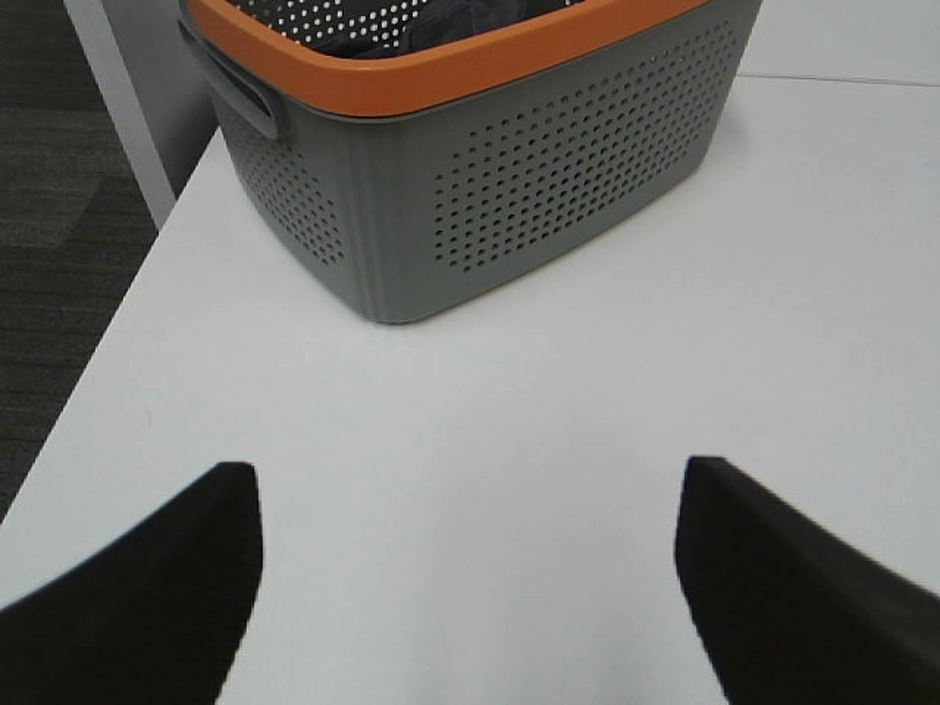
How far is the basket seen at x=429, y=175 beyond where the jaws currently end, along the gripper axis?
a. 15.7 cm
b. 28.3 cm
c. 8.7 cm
b

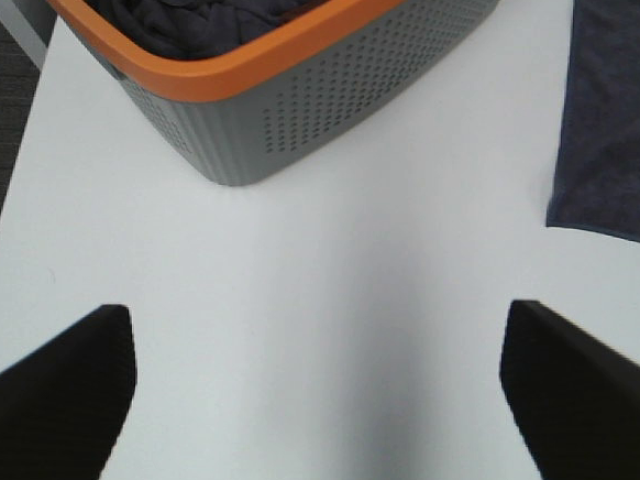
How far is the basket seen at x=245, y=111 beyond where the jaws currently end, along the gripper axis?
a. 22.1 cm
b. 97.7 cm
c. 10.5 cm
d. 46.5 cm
a

